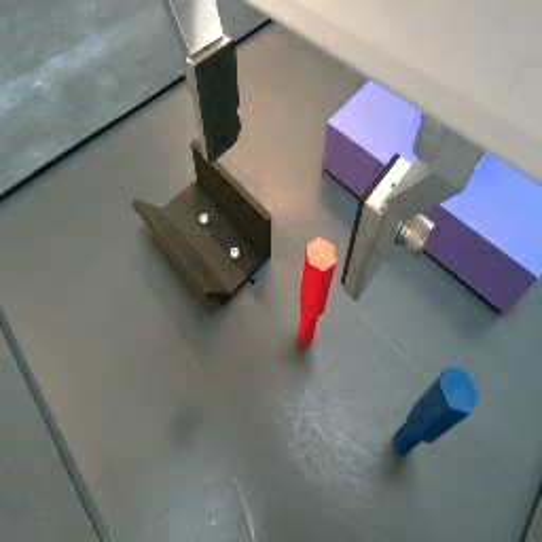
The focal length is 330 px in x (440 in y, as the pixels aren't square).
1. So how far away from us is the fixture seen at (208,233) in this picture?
Along the camera's viewing axis, the fixture seen at (208,233) is 364 mm out.
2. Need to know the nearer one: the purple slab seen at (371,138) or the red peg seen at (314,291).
Between the purple slab seen at (371,138) and the red peg seen at (314,291), the one more in the foreground is the red peg.
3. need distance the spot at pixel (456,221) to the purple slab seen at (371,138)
The real-world distance between the spot at pixel (456,221) and the purple slab seen at (371,138) is approximately 109 mm.
